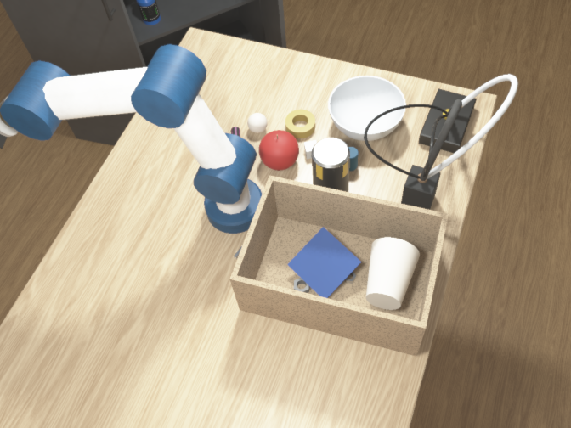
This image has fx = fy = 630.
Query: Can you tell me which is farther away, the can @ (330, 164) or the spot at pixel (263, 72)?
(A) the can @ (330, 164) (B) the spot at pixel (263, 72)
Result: (B)
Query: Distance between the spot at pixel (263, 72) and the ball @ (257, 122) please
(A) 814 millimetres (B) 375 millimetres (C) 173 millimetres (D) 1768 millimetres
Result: (C)
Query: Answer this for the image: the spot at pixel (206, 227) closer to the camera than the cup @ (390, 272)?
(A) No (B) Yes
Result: (A)
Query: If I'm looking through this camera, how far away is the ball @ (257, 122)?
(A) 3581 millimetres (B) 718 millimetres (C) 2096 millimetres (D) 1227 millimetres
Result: (D)
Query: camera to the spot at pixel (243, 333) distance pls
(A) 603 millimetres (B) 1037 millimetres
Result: (B)
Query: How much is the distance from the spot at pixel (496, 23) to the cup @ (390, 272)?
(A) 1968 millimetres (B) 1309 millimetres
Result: (A)
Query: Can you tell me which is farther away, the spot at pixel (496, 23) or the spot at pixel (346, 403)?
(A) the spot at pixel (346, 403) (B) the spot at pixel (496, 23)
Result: (B)
